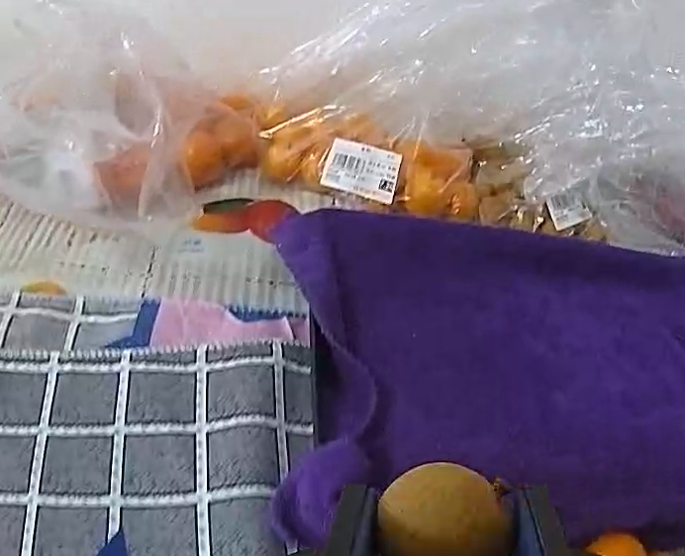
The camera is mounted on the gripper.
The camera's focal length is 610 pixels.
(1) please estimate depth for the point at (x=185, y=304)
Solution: About 35.0 centimeters.
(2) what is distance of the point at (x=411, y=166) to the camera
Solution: About 43.2 centimeters.
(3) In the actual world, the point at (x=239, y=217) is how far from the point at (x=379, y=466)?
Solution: About 21.1 centimeters.
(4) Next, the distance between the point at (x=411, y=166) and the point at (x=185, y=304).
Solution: About 18.9 centimeters.
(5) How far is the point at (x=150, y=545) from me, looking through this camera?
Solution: About 23.9 centimeters.
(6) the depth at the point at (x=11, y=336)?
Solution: About 30.8 centimeters.
